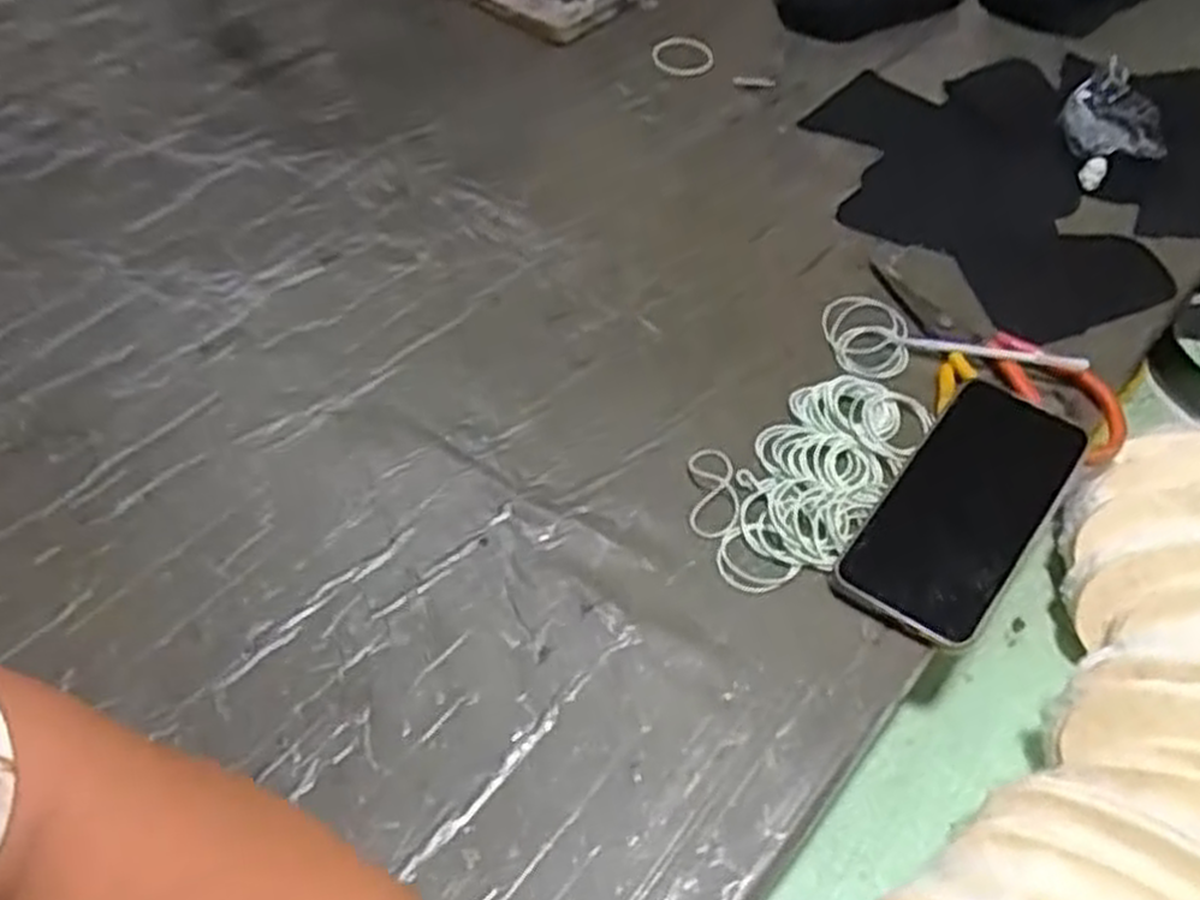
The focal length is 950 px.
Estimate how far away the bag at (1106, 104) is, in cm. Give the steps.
Edges: (1058, 116), (1160, 115)
Actual span parallel to the image plane ≈ 7.4 cm
Span in the image = sqrt((1160 - 1058)^2 + (116 - 115)^2) = 102 px
Depth = focal length * actual span / span in the image = 950 * 7.4 / 102 = 68.9 cm
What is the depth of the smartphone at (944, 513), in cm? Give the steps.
Edges: (1028, 403), (891, 625)
Actual span parallel to the image plane ≈ 13.4 cm
Span in the image = sqrt((1028 - 891)^2 + (625 - 403)^2) = 261 px
Depth = focal length * actual span / span in the image = 950 * 13.4 / 261 = 48.8 cm
